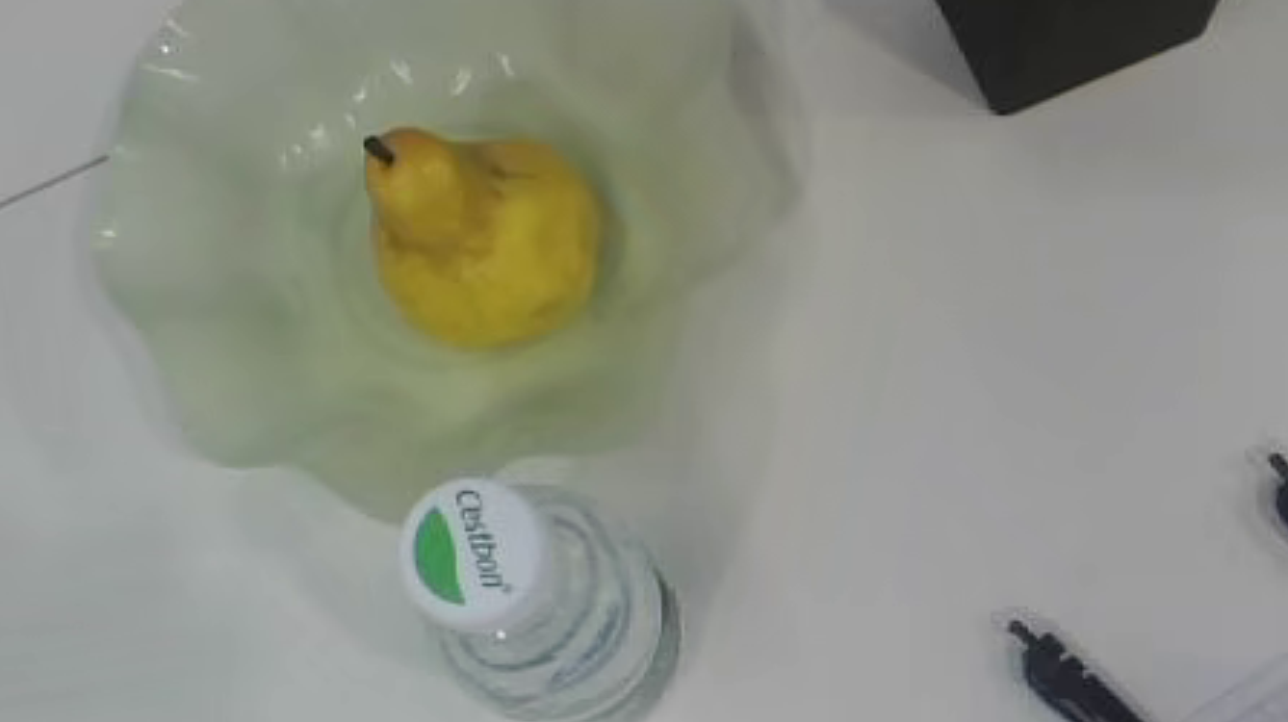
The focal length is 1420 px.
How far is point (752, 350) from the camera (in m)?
0.47
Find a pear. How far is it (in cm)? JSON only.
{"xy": [483, 238], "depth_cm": 42.8}
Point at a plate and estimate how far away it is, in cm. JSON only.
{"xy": [206, 304], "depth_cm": 47.6}
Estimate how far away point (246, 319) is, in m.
0.48
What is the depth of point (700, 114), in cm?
45.5
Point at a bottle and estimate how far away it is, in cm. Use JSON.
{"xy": [550, 610], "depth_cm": 30.2}
